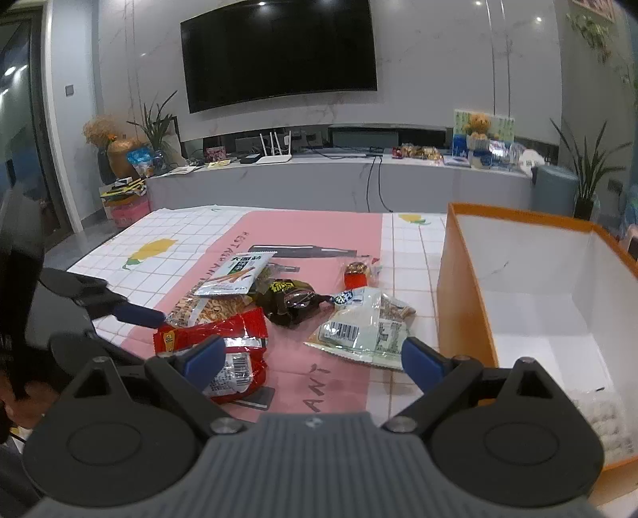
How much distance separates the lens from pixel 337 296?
1.045 feet

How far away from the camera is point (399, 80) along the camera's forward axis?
1.339m

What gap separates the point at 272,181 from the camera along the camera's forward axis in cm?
157.1

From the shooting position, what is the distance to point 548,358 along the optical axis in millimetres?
225

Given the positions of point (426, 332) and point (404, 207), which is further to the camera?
point (404, 207)

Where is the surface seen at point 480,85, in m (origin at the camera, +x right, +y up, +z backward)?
(0.903, 0.995, -1.223)

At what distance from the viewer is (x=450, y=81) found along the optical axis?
1.265m

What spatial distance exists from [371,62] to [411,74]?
0.772ft

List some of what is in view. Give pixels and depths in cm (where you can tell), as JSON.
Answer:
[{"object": "low grey cabinet", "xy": [339, 183], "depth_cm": 149.3}, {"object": "orange box", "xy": [466, 287], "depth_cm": 19.1}, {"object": "small red snack", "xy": [354, 274], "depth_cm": 34.2}, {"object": "pale green pack", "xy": [363, 330], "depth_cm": 25.3}, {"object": "red pack", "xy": [223, 339]}, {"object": "dark pack", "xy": [290, 299], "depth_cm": 30.7}]

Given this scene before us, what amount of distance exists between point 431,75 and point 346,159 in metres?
0.689

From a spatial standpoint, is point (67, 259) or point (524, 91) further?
point (67, 259)

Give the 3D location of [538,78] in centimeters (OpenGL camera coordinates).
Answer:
(126.8, 107.4, -106.9)

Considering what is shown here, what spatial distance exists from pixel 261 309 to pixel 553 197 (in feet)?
4.703

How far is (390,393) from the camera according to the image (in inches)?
9.10

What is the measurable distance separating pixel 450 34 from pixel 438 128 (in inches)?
22.89

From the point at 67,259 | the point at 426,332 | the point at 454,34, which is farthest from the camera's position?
the point at 67,259

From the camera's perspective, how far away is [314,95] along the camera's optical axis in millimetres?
1497

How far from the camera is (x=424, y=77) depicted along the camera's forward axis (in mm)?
1295
